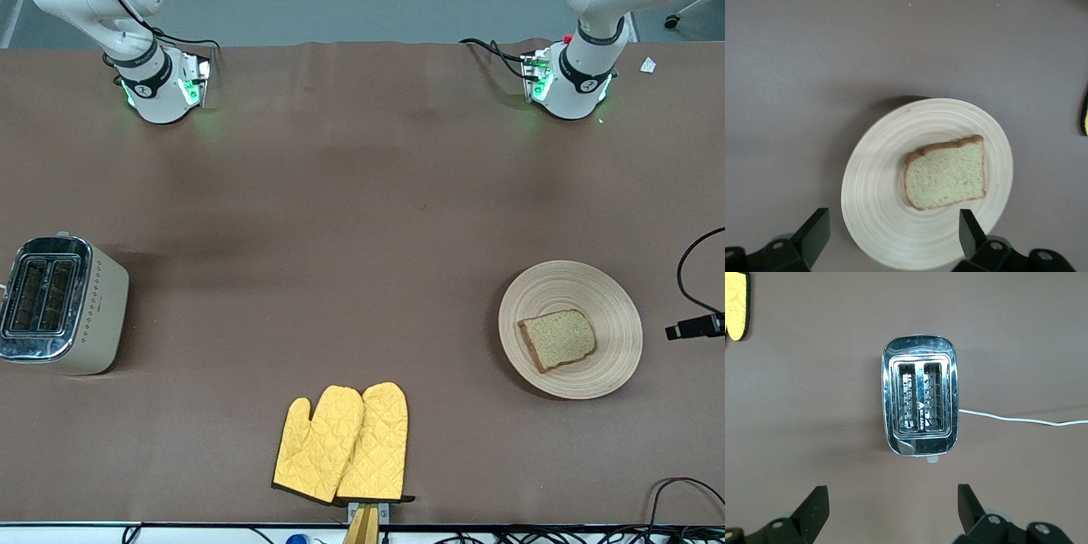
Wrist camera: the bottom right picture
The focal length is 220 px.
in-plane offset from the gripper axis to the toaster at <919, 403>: Right 1.5 inches / up 1.5 inches
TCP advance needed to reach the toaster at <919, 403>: 11.4 inches
